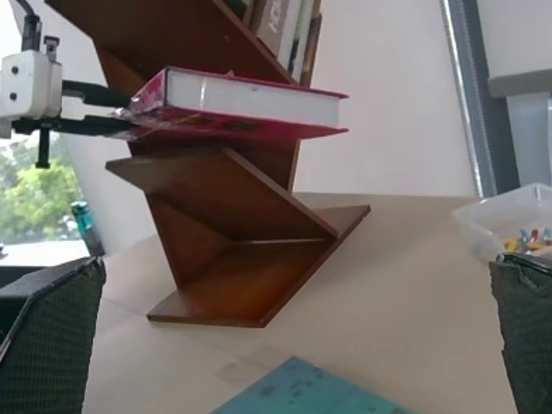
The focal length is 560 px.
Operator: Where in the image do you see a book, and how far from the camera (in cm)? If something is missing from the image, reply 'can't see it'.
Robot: column 249, row 102, 44 centimeters
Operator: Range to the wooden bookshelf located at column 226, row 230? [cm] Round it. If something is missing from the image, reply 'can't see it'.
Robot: 74
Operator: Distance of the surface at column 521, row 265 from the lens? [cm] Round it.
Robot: 9
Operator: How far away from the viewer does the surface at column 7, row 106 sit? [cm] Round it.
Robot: 43
